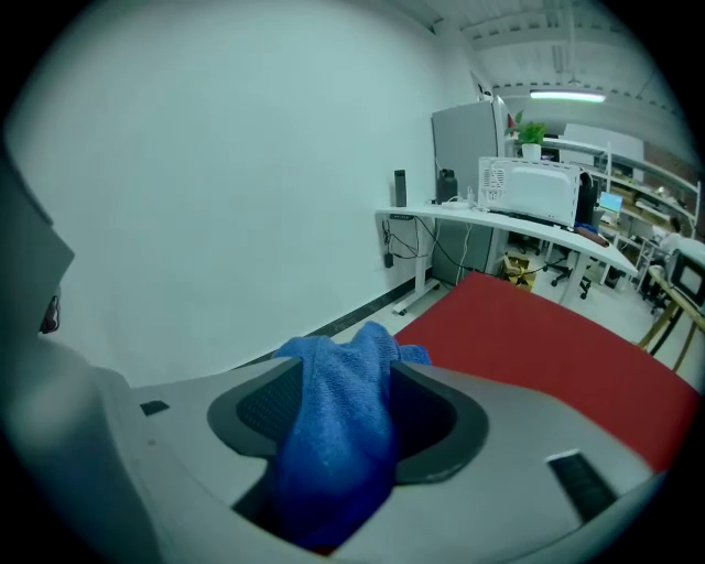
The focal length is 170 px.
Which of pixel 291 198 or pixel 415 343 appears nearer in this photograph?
pixel 415 343

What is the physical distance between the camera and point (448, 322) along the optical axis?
19.0 cm

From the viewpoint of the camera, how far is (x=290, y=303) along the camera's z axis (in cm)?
91.3

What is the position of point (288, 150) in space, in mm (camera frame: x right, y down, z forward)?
(-280, -603, 622)

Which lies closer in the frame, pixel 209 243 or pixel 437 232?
pixel 209 243

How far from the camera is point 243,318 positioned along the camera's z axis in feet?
2.598

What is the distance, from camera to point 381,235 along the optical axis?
1.094m

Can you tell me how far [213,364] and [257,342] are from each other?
30.8cm

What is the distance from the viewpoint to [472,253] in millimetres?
1149

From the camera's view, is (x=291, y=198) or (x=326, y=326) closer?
(x=291, y=198)

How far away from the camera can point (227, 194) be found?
56.6 cm

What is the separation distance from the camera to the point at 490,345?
5.88 inches

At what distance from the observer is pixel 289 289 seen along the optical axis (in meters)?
0.882

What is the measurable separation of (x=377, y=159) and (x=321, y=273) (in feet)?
2.538

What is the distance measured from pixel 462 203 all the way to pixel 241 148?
3.628 feet

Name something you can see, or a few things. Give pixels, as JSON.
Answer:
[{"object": "cloth", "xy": [336, 429]}]

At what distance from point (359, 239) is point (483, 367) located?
0.951 m

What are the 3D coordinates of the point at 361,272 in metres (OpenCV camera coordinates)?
(0.084, -0.063, 1.118)
